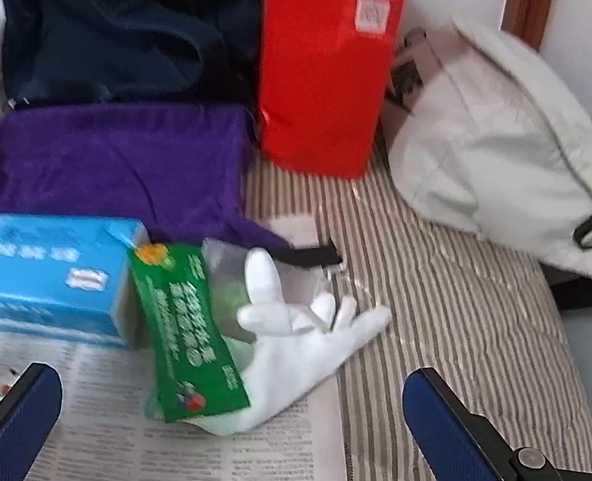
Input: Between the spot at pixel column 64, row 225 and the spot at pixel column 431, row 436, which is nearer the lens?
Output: the spot at pixel column 431, row 436
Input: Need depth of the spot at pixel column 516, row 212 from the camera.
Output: approximately 31 centimetres
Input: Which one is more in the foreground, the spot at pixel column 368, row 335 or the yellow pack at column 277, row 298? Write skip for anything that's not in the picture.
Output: skip
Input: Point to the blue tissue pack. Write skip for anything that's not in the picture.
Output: column 40, row 279
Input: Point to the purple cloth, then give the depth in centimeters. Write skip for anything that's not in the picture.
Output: column 106, row 167, 40 centimetres
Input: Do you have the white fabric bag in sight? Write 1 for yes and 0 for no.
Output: 1
